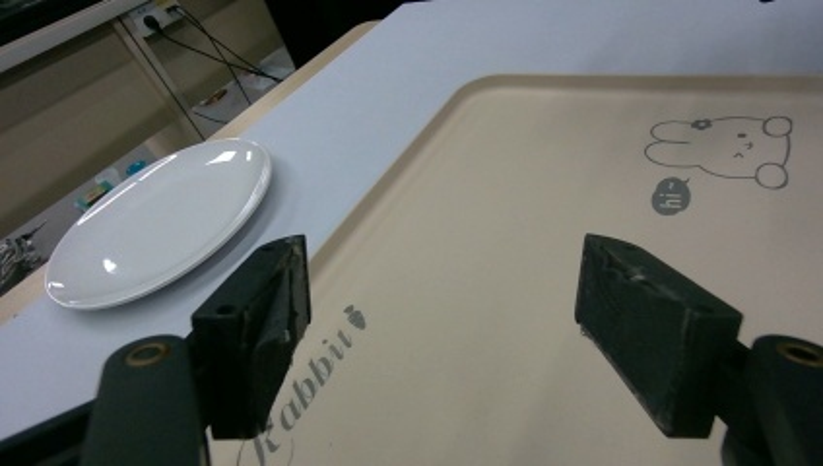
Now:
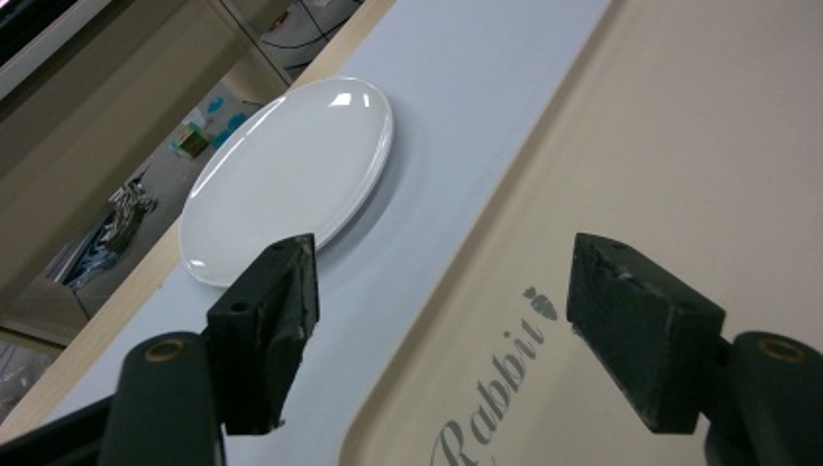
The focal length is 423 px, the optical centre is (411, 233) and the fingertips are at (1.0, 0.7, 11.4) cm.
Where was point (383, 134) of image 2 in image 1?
[259, 183]
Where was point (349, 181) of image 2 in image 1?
[223, 221]
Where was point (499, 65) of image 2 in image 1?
[368, 139]
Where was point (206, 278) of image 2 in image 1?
[62, 299]
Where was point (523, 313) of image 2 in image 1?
[340, 325]
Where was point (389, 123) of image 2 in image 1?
[266, 174]
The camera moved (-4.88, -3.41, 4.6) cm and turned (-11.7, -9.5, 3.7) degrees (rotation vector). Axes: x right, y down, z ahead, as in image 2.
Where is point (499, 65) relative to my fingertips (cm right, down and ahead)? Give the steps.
Match in image 1: (368, 139)
Lens distortion: small
Without the rotation = (368, 139) rotated by (11.7, 9.5, -3.7) degrees = (429, 44)
Shift in x = 429 - 499 = -70 px
Pixels from centre = 429 - 411 = 18 px
Depth = (focal length * move right - pixels from centre * move ahead) / shift = (423 * (-4.88) - 18 * 4.6) / (-70) = (-2064.24 - 82.8) / (-70) = -2147.04 / (-70) = 30.7 cm
Right of the camera ≈ 6.4 cm
Down from the camera ≈ -12.3 cm
Offset = (right, down, depth) - fingertips = (6.4, -12.3, 30.7) - (1.0, 0.7, 11.4) = (5.4, -13.0, 19.3) cm
Between the fingers? no
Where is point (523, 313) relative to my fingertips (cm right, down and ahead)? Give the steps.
Match in image 1: (340, 325)
Lens distortion: small
Without the rotation = (340, 325) rotated by (11.7, 9.5, -3.7) degrees = (415, 238)
Shift in x = 415 - 523 = -108 px
Pixels from centre = 415 - 411 = 4 px
Depth = (focal length * move right - pixels from centre * move ahead) / shift = (423 * (-4.88) - 4 * 4.6) / (-108) = (-2064.24 - 18.4) / (-108) = -2082.64 / (-108) = 19.3 cm
Right of the camera = (x - centre x) * depth / focal length = (523 - 411) * 19.3 / 423 = 5.1 cm
Down from the camera = (y - centre y) * depth / focal length = (313 - 233) * 19.3 / 423 = 3.7 cm
Offset = (right, down, depth) - fingertips = (5.1, 3.7, 19.3) - (1.0, 0.7, 11.4) = (4.1, 3.0, 7.9) cm
Between the fingers? no
